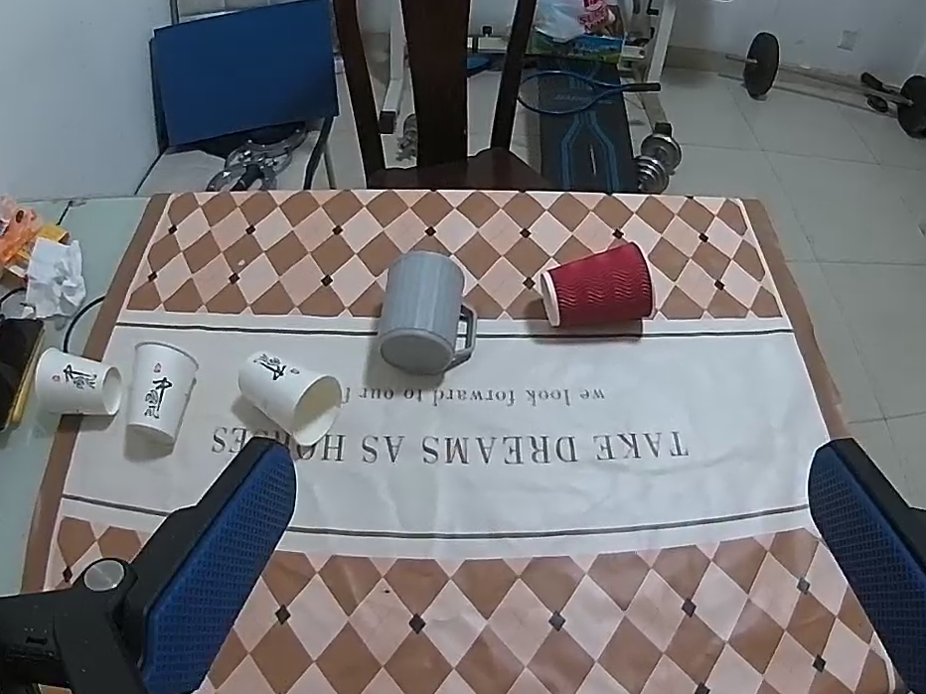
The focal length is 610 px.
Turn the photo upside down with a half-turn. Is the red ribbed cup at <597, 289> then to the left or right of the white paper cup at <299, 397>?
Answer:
Left
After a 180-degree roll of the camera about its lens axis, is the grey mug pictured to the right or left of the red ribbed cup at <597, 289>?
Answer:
Right
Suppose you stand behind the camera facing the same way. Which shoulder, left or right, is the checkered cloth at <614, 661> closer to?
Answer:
Right
